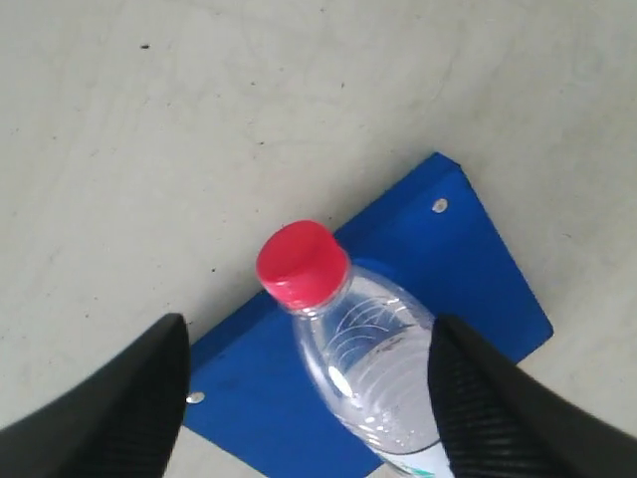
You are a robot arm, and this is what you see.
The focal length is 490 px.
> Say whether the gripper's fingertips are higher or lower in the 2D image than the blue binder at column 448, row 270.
lower
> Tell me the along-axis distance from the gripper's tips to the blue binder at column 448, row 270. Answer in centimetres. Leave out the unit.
13.0
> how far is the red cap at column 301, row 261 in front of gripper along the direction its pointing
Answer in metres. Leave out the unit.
0.059
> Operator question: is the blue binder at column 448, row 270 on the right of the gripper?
yes
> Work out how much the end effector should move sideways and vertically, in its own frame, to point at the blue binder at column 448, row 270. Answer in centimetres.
right: 7.1, then down: 4.4
